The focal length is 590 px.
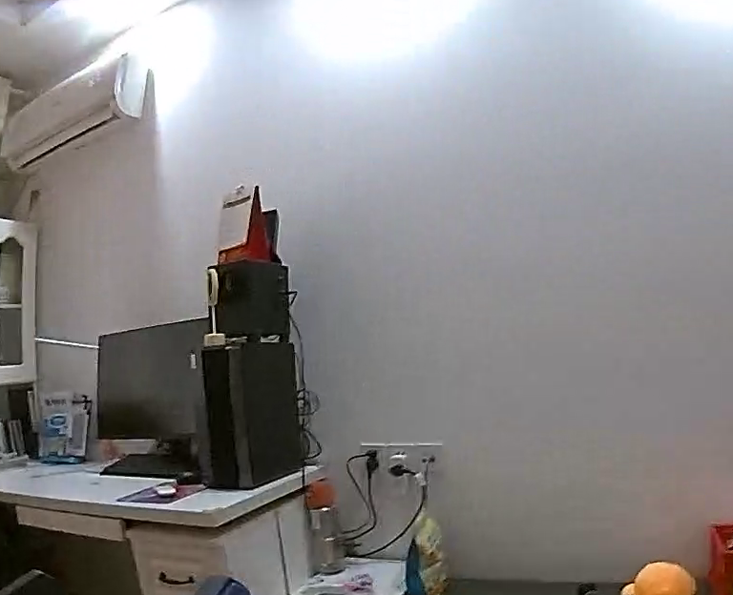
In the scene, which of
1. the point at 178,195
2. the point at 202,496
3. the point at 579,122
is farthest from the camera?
the point at 178,195

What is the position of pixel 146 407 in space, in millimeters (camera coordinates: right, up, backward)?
(-723, -320, -1797)

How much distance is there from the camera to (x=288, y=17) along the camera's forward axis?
1.963 m

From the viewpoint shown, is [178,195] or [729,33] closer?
[729,33]

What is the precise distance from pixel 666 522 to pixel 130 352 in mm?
1719

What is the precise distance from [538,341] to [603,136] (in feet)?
1.979

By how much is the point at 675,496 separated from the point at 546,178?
928 millimetres

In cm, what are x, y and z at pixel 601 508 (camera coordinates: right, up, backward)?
(61.1, -54.9, -138.3)

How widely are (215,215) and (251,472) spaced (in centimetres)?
92.0

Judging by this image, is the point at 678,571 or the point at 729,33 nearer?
the point at 678,571

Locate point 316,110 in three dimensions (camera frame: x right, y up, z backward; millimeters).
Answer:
(-181, 611, -1854)

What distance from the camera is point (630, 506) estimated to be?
1.354 meters

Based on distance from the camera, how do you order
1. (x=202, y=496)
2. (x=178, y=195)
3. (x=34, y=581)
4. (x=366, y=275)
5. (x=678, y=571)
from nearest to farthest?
1. (x=34, y=581)
2. (x=678, y=571)
3. (x=202, y=496)
4. (x=366, y=275)
5. (x=178, y=195)

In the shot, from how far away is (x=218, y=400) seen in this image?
4.804 feet

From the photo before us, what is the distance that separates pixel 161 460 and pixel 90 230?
104.6 centimetres

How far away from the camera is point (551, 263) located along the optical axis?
1.510m

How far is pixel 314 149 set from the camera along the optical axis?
6.026ft

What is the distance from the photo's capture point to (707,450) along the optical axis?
1293 mm

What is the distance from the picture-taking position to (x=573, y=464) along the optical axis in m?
1.428

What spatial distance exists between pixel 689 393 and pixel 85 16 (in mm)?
2726

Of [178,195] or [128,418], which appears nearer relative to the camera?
[128,418]

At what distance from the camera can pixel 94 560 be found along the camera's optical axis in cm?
219.4

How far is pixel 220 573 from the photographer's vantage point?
1205 mm
